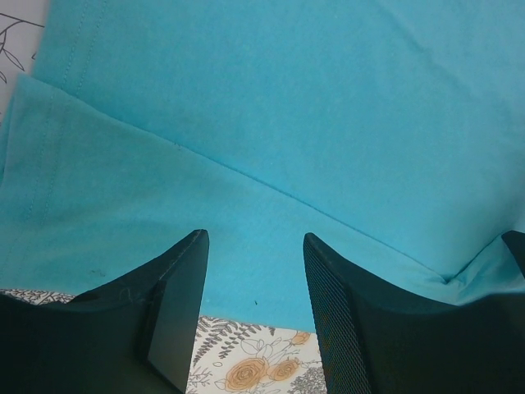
**Question:** distance gripper fingertips→the turquoise cloth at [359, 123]?
**Answer:** 11.6 cm.

